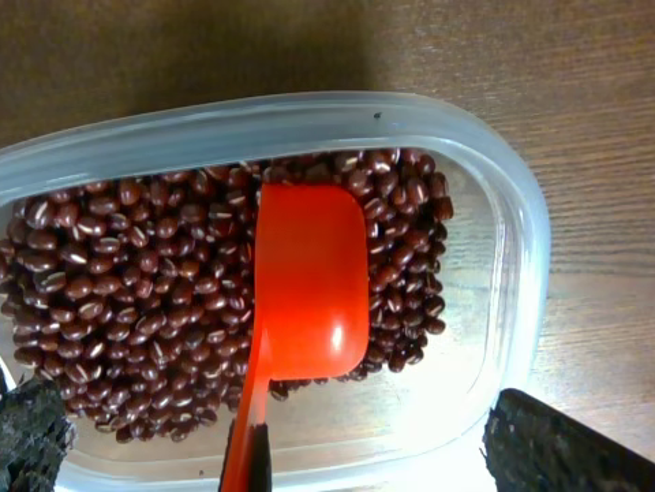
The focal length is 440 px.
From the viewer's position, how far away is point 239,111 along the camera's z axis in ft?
0.31

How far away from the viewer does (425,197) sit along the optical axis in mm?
129

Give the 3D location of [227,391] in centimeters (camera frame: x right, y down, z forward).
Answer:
(-3.4, 4.9, 14.7)

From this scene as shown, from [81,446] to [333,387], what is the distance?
0.12m

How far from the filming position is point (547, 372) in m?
0.23

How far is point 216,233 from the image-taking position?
0.400ft

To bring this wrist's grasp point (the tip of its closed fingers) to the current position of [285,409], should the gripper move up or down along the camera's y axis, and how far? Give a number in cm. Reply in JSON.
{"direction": "down", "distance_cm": 4.9}

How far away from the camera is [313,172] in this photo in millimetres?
119

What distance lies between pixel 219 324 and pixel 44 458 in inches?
2.41

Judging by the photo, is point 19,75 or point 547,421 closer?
point 547,421

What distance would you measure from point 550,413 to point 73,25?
0.569ft

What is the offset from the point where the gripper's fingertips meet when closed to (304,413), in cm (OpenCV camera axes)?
(-0.2, 5.2, 13.5)

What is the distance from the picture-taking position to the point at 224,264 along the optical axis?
4.96 inches

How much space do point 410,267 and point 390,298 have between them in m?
0.01

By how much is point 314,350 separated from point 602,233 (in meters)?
0.15

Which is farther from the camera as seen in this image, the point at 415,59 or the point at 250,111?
the point at 415,59

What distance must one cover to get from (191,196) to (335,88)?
7.2 centimetres

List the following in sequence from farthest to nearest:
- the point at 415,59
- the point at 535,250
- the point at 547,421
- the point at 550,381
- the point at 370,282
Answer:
the point at 550,381, the point at 415,59, the point at 370,282, the point at 535,250, the point at 547,421

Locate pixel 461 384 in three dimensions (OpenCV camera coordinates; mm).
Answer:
(67, 70, 232)

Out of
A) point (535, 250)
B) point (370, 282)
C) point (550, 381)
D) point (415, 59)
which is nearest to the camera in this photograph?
point (535, 250)

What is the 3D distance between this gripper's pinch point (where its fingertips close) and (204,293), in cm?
4.9

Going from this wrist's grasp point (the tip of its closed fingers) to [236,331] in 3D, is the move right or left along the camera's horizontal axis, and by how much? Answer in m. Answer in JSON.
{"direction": "left", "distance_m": 0.019}

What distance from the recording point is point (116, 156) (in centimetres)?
9.3

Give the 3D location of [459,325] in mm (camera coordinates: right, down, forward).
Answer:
(61, 38, 215)

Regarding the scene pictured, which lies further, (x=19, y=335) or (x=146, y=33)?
(x=146, y=33)

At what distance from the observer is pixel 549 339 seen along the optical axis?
0.23m

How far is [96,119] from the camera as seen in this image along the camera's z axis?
155mm
